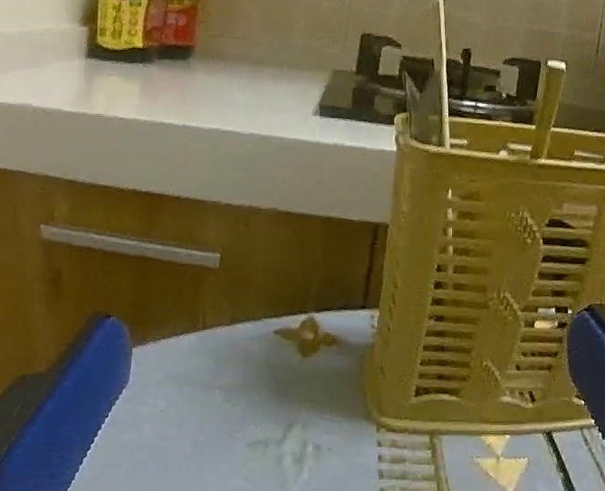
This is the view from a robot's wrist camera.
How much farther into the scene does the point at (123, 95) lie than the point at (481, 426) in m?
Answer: around 0.163 metres
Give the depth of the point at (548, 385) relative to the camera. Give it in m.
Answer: around 0.251 metres
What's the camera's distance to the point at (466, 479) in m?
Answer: around 0.233 metres
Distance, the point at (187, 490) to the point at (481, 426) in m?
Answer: around 0.144 metres
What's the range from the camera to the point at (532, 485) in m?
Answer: around 0.227 metres
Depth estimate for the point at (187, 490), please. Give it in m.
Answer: around 0.221 metres
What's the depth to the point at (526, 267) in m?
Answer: around 0.224 metres
